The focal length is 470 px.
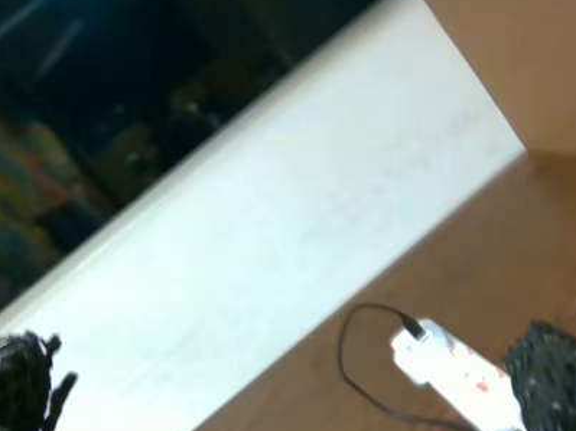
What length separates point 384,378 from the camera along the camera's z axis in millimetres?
665

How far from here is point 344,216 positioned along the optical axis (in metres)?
0.843

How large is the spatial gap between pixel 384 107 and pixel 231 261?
378 mm

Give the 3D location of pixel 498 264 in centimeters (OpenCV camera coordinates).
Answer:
(30.8, 7.2, 69.9)

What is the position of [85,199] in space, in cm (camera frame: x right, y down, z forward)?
(-63.8, -5.0, 145.1)

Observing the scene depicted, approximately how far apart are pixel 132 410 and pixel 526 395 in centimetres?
84.9

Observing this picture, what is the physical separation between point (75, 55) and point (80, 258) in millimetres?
877

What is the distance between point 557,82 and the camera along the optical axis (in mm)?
689

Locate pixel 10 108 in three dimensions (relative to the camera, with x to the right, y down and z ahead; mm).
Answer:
(-843, -325, 1375)

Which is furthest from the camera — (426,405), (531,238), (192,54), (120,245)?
(192,54)

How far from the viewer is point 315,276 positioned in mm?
849

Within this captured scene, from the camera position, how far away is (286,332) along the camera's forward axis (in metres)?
0.853

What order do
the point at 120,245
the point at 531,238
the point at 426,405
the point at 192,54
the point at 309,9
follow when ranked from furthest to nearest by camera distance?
the point at 192,54 > the point at 309,9 > the point at 120,245 > the point at 531,238 > the point at 426,405

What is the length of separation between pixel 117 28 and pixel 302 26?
0.559 metres

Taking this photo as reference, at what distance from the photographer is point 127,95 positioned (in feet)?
4.628

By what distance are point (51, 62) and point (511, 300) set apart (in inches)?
54.15

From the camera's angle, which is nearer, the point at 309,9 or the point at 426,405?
the point at 426,405

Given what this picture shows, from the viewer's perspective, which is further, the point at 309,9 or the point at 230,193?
the point at 309,9

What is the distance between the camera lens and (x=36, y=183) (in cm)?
142.2

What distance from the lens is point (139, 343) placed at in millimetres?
794

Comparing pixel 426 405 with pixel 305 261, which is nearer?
pixel 426 405

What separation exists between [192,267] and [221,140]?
22.0 cm

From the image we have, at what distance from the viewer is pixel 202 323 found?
32.02 inches
